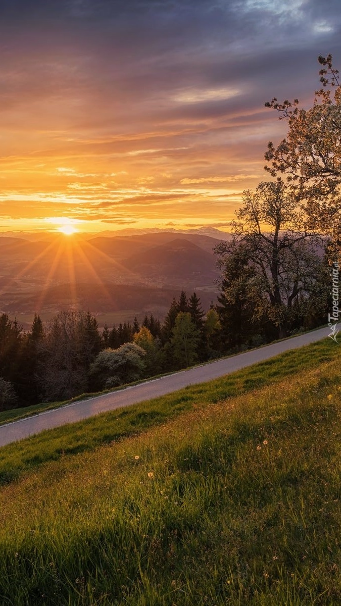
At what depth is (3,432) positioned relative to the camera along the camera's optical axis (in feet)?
50.1

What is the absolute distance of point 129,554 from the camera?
10.9 feet

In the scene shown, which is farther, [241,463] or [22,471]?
[22,471]

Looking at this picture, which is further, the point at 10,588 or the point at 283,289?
the point at 283,289

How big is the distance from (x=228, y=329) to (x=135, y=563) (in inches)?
2186

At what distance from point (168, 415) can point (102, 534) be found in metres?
8.89

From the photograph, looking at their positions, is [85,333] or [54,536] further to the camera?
[85,333]

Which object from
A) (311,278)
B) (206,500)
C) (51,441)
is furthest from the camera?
(311,278)

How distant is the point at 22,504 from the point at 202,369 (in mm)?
16922

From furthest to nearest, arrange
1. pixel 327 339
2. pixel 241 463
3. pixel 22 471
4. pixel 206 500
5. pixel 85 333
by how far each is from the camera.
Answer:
pixel 85 333, pixel 327 339, pixel 22 471, pixel 241 463, pixel 206 500

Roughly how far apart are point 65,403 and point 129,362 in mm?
32938

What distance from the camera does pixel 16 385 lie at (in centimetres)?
6081

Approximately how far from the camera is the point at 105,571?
320 cm

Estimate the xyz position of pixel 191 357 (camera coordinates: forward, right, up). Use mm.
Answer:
(66312, 3684, -9660)

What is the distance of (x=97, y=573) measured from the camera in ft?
10.5

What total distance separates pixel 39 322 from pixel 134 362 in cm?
3016

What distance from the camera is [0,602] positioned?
2.99 meters

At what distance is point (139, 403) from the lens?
14.4m

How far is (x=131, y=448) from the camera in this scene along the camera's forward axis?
7637 millimetres

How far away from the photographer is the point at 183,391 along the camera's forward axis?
15188 mm

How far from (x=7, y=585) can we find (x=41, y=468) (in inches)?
266

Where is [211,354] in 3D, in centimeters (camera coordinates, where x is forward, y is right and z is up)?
(6819, 748, -947)

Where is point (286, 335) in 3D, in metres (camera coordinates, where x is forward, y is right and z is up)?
(34.25, 10.67, -2.95)
